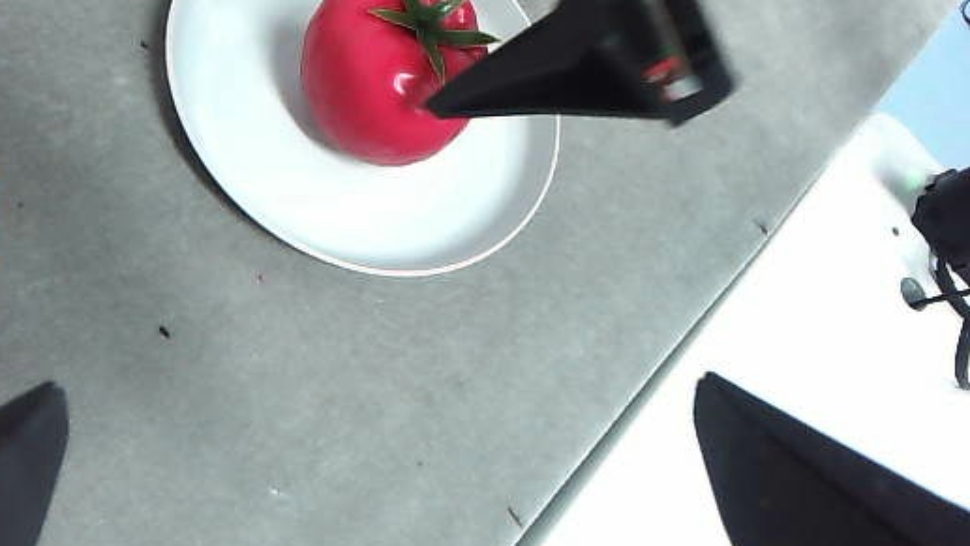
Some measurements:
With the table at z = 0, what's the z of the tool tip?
209 millimeters
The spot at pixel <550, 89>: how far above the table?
133 millimeters
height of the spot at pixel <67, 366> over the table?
0 millimeters
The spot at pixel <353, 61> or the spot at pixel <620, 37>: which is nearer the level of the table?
The spot at pixel <353, 61>
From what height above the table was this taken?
324 millimeters
